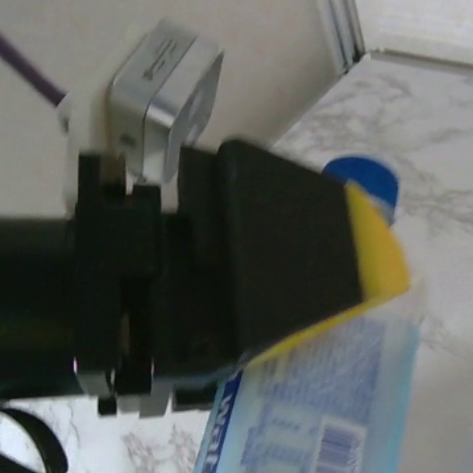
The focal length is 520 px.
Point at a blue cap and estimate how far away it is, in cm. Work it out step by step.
Location: (377, 179)
Edges: (339, 158), (397, 199)
Size in pixels = √((397 − 339)² + (199 − 158)²) = 71 px
Actual size ≈ 2.7 cm
Depth = focal length × actual size / size in pixels = 520 × 2.7 / 71 = 19.8 cm
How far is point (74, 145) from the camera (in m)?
0.17
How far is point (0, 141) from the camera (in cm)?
52.0
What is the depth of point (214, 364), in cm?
12.3
